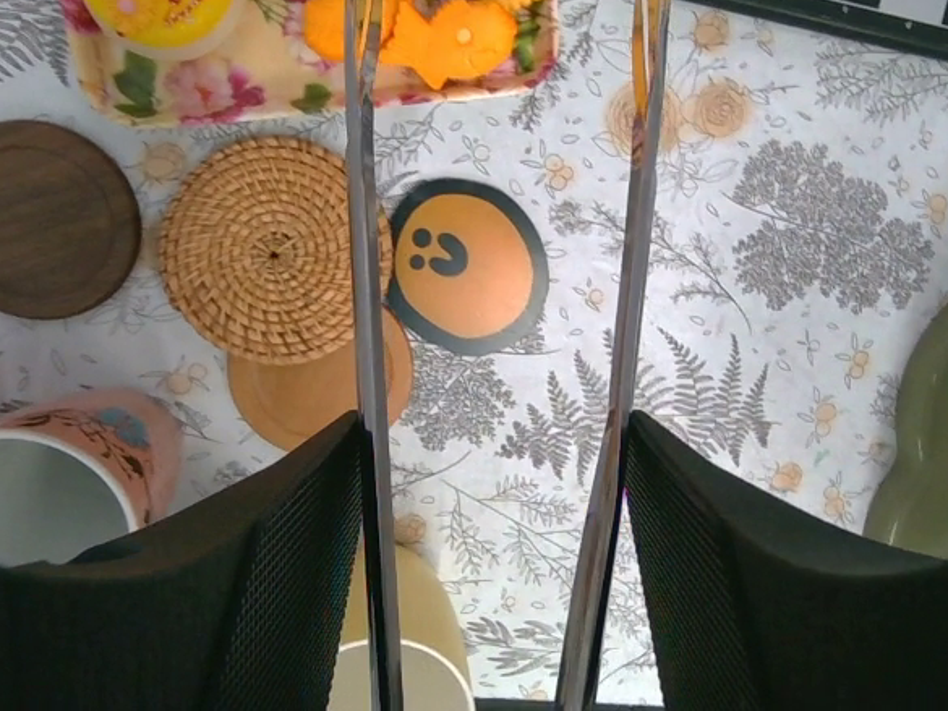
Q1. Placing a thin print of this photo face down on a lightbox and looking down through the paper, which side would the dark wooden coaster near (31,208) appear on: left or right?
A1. Right.

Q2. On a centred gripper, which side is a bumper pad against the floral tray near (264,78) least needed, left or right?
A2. Right.

